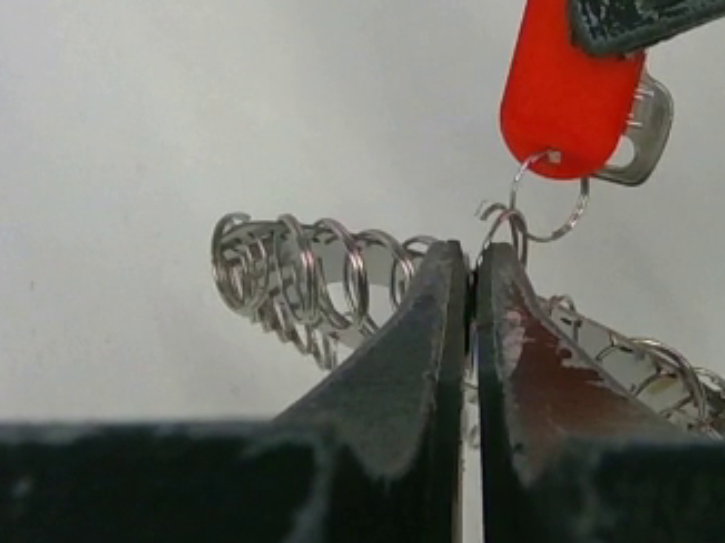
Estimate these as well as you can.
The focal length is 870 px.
I need the distance between the fingertips and the red-tagged key at (565, 112).
=> 0.030 metres from the fingertips.
